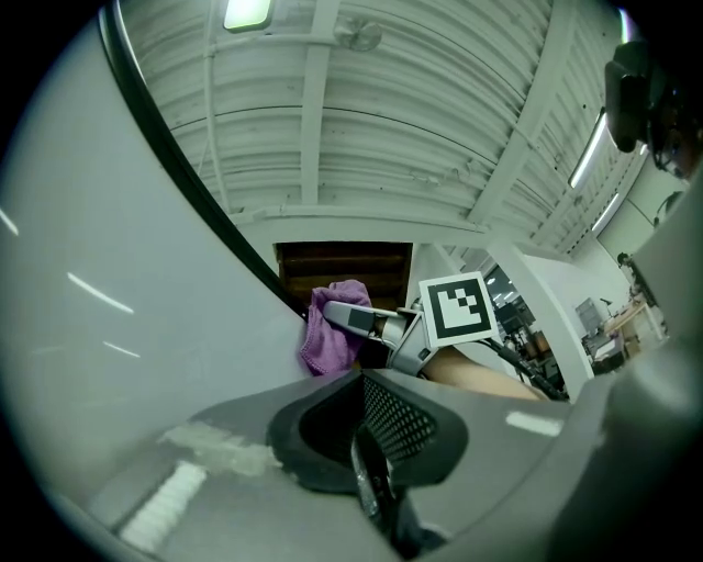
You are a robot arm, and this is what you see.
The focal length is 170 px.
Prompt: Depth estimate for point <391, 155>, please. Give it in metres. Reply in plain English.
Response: It's 1.021 m away.

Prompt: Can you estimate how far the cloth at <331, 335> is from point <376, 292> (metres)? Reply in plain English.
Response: The distance is about 1.554 m.

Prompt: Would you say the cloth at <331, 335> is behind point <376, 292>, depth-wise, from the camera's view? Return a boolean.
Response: false

